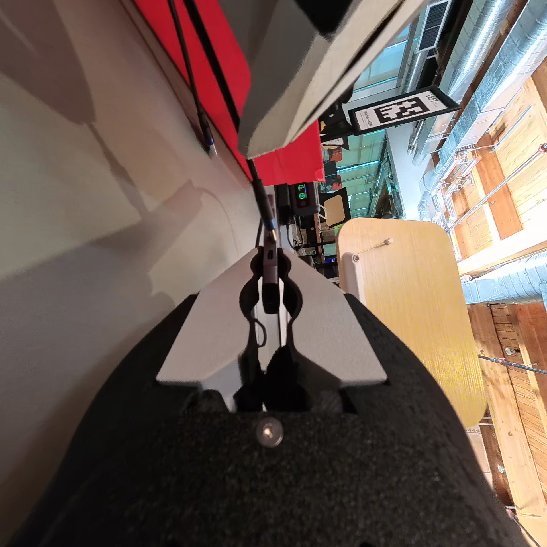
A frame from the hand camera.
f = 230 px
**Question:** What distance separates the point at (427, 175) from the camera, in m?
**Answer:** I'd say 4.67m.

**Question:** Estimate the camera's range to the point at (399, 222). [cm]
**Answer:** Its depth is about 40cm.

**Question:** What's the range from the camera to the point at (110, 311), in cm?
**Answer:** Close to 10cm.

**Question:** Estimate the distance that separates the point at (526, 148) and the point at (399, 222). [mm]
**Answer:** The distance is about 4451mm.

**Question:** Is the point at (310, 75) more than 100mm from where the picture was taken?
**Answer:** no

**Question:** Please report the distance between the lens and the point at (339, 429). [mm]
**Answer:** The depth is 50mm.

